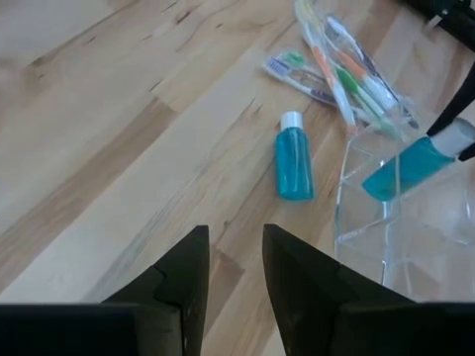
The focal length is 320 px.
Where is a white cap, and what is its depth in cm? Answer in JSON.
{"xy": [459, 134], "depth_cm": 22.0}
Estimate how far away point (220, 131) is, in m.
0.316
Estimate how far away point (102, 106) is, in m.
0.290
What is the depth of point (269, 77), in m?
0.366
